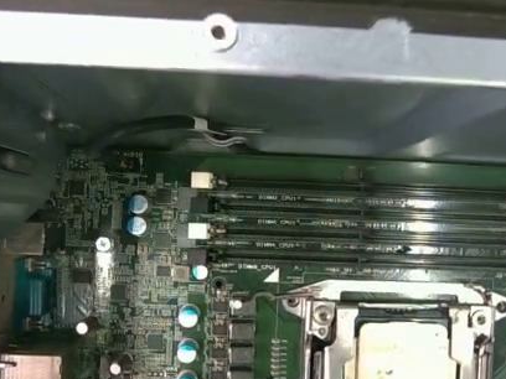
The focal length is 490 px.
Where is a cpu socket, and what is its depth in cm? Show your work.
Location: (397, 363)
Edge pixels: (302, 363), (492, 368)
Size in the image = sqrt((492 - 302)^2 + (368 - 363)^2) = 190 px
Actual size ≈ 8.4 cm
Distance = focal length * actual size / size in the image = 490 * 8.4 / 190 = 21.7 cm
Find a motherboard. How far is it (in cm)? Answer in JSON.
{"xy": [454, 306], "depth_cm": 21.3}
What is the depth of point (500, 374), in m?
0.22
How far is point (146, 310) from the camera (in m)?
0.21
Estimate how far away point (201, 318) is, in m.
0.21
